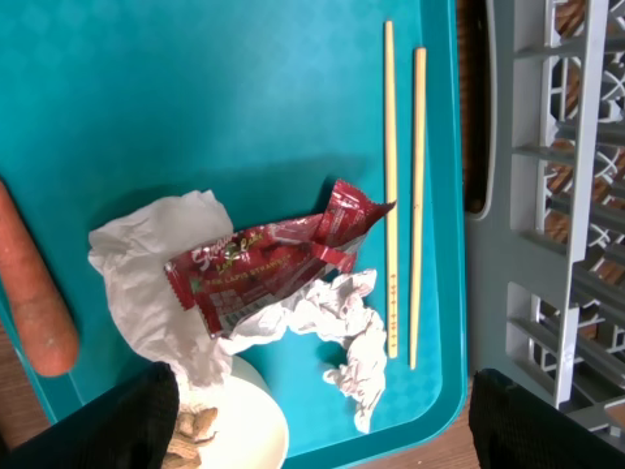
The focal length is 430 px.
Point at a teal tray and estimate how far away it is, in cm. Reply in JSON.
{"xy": [125, 102], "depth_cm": 24.0}
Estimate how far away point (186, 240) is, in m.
0.255
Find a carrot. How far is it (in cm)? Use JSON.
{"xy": [44, 326], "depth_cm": 24.6}
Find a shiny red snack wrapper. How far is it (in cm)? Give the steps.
Pixel: (241, 272)
Opposite edges: (183, 305), (384, 204)
Size in the image = √((384 - 183)² + (305 - 204)²) = 225 px
Real size ≈ 13.2 cm
Depth = focal length · real size / size in the image = 430 · 13.2 / 225 = 25.2 cm
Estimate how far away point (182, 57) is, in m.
0.239
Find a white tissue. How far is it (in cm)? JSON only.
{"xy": [181, 222], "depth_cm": 25.6}
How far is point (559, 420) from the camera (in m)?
0.068
